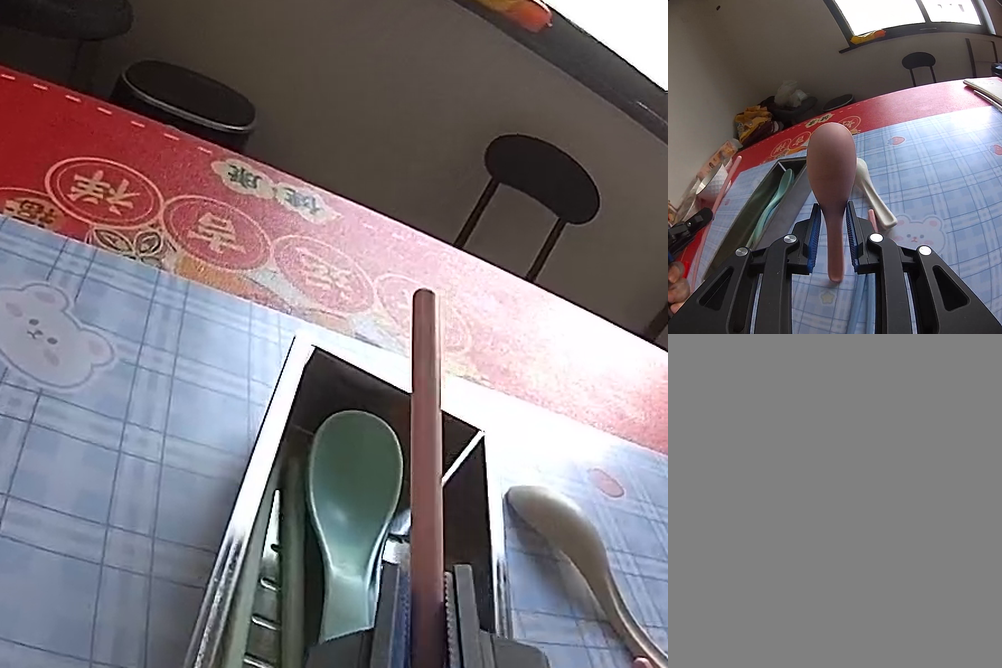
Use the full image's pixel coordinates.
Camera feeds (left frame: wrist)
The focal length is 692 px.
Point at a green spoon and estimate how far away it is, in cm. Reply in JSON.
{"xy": [352, 502], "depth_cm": 24.9}
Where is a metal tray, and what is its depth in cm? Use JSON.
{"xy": [250, 513], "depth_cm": 18.9}
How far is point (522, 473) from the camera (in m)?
0.368
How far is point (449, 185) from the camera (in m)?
1.285
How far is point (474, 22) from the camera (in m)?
1.089
